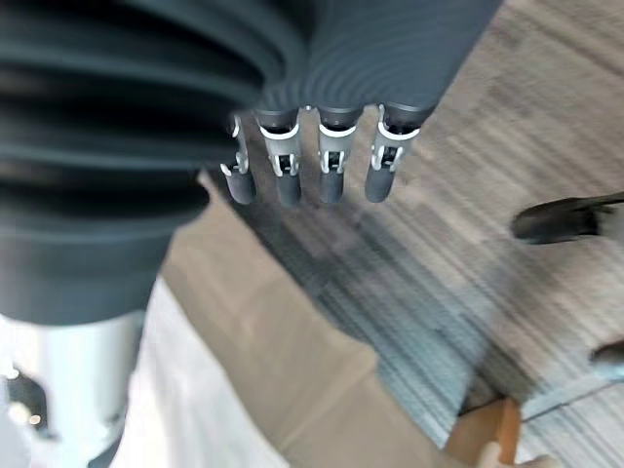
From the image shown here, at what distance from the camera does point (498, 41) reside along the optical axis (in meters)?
0.559

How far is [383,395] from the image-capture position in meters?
0.385

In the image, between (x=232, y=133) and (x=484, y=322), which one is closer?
(x=232, y=133)

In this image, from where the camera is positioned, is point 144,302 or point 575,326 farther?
point 575,326

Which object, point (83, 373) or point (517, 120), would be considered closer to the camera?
point (83, 373)

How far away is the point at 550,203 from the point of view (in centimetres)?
55.3

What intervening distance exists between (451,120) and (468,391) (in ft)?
1.931

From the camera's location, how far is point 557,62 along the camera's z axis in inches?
20.61

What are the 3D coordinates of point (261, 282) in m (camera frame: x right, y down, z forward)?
(-0.048, 0.045, 0.411)

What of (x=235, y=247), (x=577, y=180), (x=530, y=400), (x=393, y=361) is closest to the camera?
(x=235, y=247)

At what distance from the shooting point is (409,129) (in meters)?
0.111

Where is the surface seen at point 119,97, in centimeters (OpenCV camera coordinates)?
(-2.8, -2.3, 4.8)

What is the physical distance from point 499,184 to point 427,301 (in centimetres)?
28.3

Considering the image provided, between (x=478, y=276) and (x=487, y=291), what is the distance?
0.112ft

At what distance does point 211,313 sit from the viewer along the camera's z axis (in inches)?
14.27

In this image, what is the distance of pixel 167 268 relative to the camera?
373 mm

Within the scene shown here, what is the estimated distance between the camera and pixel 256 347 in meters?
0.359

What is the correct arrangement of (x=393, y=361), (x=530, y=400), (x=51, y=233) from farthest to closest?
(x=393, y=361) > (x=530, y=400) > (x=51, y=233)

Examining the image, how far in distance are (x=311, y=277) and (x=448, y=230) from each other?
363mm

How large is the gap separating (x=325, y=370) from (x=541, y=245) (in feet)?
1.603

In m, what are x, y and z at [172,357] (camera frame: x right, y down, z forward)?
(-0.119, 0.103, 0.294)

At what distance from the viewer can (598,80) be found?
0.500 metres

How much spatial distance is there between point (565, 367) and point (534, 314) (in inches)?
4.51
